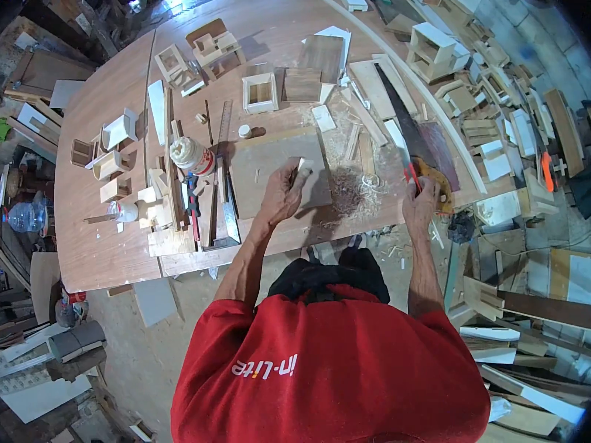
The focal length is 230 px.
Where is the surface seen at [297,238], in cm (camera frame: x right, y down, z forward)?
(0.5, 4.2, 57.0)

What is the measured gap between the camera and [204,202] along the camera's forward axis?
59.0 centimetres

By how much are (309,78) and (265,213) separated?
0.441 metres

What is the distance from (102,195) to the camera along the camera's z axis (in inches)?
22.90

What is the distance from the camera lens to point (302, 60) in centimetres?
57.6

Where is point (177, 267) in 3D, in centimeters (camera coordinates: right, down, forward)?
(-34.5, 13.4, 59.6)

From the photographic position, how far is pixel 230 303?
368 millimetres

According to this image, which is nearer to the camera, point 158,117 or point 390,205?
point 390,205

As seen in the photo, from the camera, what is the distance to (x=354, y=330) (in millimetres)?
261

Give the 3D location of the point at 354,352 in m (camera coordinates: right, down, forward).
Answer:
(0.068, 0.145, 0.217)

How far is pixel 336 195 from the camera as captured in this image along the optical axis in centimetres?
56.7

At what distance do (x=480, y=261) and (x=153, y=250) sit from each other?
195.3 centimetres

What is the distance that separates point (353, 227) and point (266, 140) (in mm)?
319

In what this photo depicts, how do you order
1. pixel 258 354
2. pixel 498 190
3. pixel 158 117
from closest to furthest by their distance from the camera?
pixel 258 354, pixel 498 190, pixel 158 117

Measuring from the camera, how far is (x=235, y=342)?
258 millimetres

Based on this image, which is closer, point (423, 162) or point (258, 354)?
point (258, 354)

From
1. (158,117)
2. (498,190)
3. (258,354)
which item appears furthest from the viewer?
(158,117)

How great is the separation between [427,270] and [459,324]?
1.387 meters

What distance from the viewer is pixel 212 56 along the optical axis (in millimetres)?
518

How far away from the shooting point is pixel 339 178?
56.7cm

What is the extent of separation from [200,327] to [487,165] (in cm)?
80.4

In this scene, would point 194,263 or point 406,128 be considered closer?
point 406,128

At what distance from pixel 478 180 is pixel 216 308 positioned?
766 millimetres
